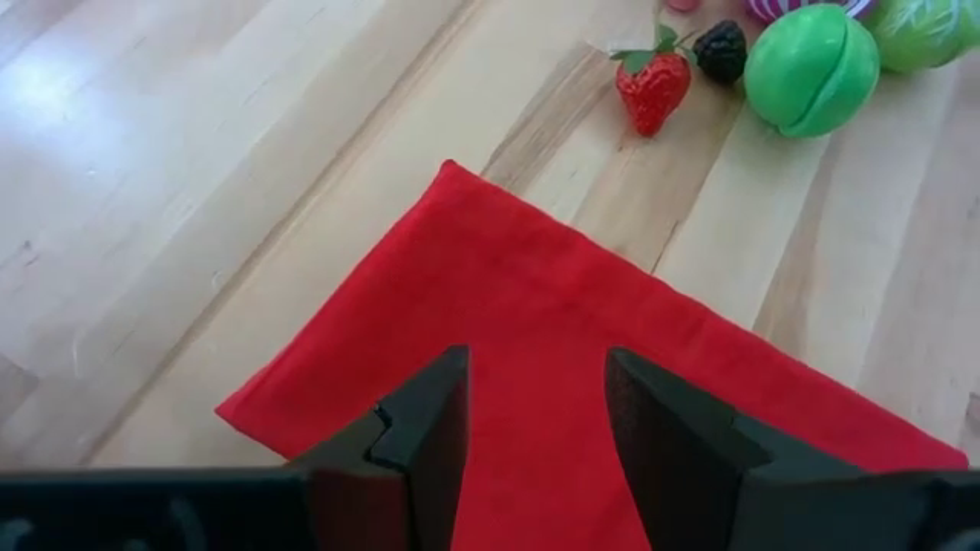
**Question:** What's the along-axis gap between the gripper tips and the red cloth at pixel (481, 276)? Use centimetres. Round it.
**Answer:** 9

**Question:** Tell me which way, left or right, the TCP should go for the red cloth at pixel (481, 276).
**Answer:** left

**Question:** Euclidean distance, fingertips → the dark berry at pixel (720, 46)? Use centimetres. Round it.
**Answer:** 22

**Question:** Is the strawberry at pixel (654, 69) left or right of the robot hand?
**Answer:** right

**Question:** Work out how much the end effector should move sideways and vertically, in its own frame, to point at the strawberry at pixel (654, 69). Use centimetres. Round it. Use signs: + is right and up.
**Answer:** [6, 7]

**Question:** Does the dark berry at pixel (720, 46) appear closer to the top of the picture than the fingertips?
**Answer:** yes

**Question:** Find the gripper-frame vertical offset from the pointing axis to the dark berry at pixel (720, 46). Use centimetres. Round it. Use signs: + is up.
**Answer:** 8

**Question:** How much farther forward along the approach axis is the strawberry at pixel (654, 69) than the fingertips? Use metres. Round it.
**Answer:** 0.14

